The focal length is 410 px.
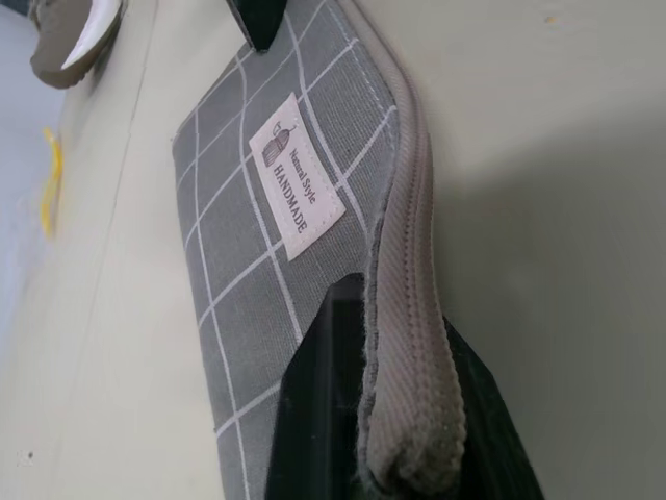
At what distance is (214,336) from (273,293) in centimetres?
3.4

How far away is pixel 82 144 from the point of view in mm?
465

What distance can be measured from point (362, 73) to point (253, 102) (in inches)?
2.41

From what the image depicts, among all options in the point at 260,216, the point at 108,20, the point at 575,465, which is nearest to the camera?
the point at 575,465

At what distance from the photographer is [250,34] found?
0.164m

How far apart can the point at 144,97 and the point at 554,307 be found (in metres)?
0.344

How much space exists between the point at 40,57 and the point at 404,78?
0.493m

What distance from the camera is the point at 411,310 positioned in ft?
0.208

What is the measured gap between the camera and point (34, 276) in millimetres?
512

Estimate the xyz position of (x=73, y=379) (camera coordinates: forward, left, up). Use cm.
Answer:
(31.8, 20.3, -9.9)

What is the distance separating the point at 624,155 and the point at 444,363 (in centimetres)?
5.6

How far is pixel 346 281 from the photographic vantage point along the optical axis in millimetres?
75

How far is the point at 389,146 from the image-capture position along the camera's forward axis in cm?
10.0

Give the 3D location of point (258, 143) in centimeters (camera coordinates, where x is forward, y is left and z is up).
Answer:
(14.6, 2.7, 3.8)

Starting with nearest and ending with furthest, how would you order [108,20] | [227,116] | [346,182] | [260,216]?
[346,182], [260,216], [227,116], [108,20]

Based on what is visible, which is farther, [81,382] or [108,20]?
[108,20]

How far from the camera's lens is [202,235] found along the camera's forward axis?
0.160 metres

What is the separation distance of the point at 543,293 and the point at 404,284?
0.036 meters

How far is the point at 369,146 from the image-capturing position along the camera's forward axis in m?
0.105

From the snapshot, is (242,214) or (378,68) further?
(242,214)

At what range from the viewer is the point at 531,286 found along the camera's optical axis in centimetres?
8.5

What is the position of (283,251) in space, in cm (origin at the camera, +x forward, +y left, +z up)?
(12.1, 1.5, 0.0)

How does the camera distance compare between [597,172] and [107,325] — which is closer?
[597,172]
